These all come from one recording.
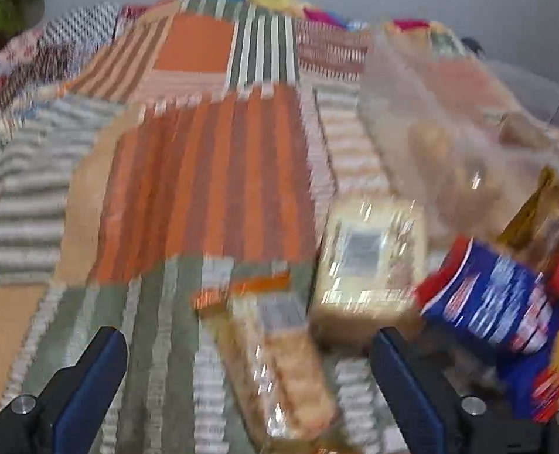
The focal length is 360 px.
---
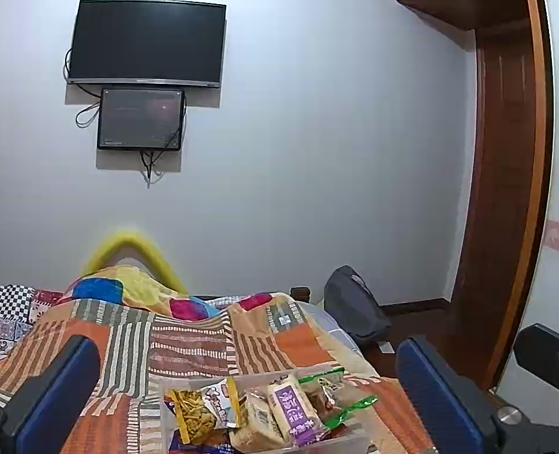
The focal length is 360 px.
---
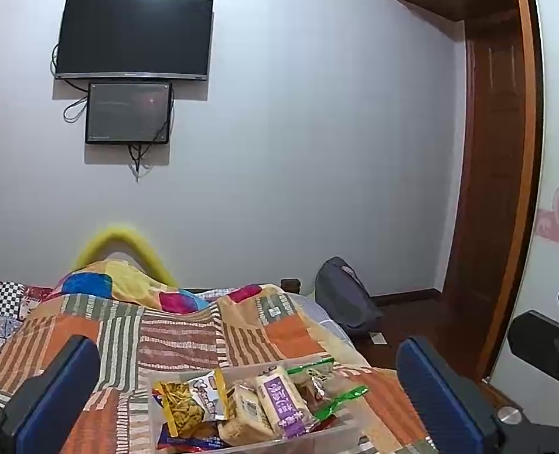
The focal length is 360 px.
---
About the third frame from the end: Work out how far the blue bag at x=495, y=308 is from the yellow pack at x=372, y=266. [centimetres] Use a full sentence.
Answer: As the crow flies, the blue bag at x=495, y=308 to the yellow pack at x=372, y=266 is 6 centimetres.
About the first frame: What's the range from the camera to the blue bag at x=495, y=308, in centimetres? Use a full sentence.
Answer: The depth of the blue bag at x=495, y=308 is 13 centimetres.
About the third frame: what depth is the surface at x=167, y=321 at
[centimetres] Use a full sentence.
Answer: Along the camera's viewing axis, the surface at x=167, y=321 is 80 centimetres out.
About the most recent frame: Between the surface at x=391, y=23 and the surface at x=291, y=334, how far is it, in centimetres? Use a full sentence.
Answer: The surface at x=291, y=334 and the surface at x=391, y=23 are 194 centimetres apart.
